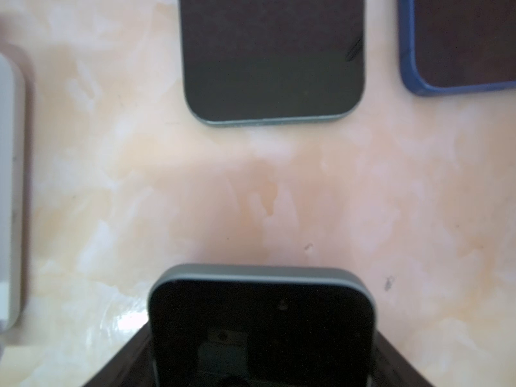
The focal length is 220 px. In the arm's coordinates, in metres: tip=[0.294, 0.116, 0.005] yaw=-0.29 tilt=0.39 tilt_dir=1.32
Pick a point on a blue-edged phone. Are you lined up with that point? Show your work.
Blue-edged phone: pixel (473, 46)
Spot straight below the gripper: (253, 313)
Offset right in the picture ≈ 0.083 m
Offset up in the picture ≈ 0.104 m
Picture right, in the arm's axes = (cos(yaw), sin(yaw)) = (cos(-0.29), sin(-0.29)) = (0.958, -0.286)
Picture up, in the arm's axes = (-sin(yaw), cos(yaw)) = (0.286, 0.958)
Move = offset right × picture right + offset up × picture up = 0.083 × (0.958, -0.286) + 0.104 × (0.286, 0.958) = (0.109, 0.076) m
New position = tip + move = (0.294, 0.116) + (0.109, 0.076) = (0.403, 0.192) m
Distance to move = √(0.109² + 0.076²) = 0.133 m
Lined up (within 0.02 m)? 0.133 ≥ 0.02, so no
